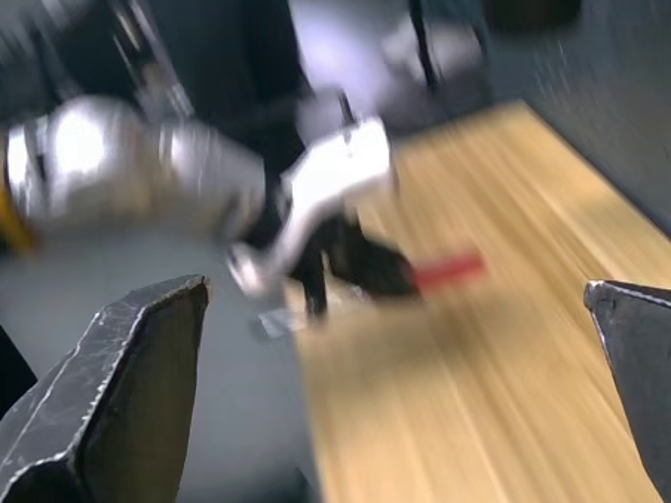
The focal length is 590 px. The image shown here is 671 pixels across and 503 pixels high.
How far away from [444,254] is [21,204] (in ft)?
0.974

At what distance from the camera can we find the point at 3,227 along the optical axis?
300 mm

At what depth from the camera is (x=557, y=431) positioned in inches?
13.10

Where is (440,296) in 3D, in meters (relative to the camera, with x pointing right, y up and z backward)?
(0.078, -0.033, -0.433)

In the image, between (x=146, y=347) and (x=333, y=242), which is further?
(x=333, y=242)

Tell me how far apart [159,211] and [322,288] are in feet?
0.356

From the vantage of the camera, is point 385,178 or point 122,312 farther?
point 385,178

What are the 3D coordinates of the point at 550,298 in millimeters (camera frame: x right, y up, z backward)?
(150, -33, -406)

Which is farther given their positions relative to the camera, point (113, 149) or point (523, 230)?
point (523, 230)

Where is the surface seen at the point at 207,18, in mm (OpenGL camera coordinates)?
(-225, 410, -1019)

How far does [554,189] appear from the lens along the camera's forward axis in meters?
0.494

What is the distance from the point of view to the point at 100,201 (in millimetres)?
302

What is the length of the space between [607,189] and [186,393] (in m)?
0.466

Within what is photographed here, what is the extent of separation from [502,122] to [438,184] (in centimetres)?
11.8

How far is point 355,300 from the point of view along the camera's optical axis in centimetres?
45.1

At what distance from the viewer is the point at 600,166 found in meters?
0.497

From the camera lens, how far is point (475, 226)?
481 millimetres

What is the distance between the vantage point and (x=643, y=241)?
0.423m

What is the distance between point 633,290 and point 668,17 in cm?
33.2

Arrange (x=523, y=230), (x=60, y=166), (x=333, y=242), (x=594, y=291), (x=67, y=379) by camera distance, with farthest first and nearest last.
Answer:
(x=523, y=230), (x=333, y=242), (x=60, y=166), (x=594, y=291), (x=67, y=379)

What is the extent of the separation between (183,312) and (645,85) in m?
0.407

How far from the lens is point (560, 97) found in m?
0.529

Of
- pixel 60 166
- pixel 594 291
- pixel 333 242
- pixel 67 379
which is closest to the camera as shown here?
pixel 67 379
